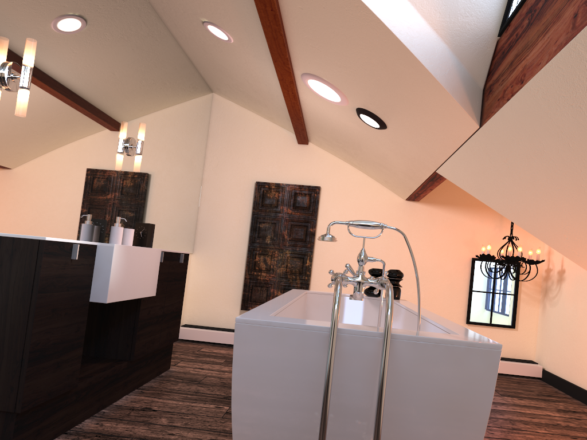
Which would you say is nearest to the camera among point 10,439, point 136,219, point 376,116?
point 10,439

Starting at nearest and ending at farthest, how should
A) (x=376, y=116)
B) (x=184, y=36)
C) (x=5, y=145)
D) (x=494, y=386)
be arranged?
1. (x=494, y=386)
2. (x=5, y=145)
3. (x=376, y=116)
4. (x=184, y=36)

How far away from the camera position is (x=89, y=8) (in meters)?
2.72

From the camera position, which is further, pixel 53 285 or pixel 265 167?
pixel 265 167

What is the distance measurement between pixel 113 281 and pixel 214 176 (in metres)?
2.96

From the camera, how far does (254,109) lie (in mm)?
5033

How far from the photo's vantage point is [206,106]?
505cm

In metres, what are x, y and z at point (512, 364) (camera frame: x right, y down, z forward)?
(1.97, 1.12, 4.57)

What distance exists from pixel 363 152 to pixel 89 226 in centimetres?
231

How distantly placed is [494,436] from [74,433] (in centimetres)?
216

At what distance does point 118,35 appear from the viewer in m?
3.08

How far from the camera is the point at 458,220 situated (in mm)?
4916

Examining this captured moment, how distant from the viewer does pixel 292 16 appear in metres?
2.53

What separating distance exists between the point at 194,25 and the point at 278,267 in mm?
2347

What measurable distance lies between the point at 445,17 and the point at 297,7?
689 mm

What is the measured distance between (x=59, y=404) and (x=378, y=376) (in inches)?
56.5

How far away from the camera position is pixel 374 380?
156cm

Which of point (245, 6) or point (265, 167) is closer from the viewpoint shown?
point (245, 6)

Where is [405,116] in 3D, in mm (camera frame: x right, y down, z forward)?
(637, -707, 2886)

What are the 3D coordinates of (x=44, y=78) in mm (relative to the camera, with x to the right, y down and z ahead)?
(-1168, -758, 2381)

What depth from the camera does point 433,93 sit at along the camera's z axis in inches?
94.1

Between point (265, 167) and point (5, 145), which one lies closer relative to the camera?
point (5, 145)

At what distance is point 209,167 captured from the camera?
17.0ft
